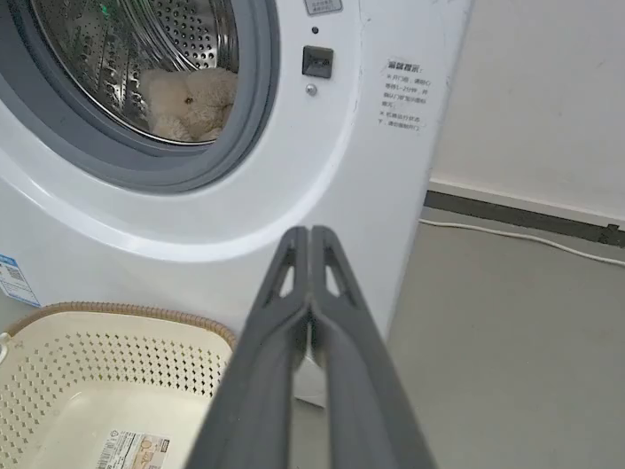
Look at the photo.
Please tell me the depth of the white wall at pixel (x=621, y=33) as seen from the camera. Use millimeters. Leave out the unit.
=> 680
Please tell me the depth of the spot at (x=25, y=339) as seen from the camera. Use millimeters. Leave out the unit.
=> 522
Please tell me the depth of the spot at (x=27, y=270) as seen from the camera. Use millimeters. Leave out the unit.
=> 615
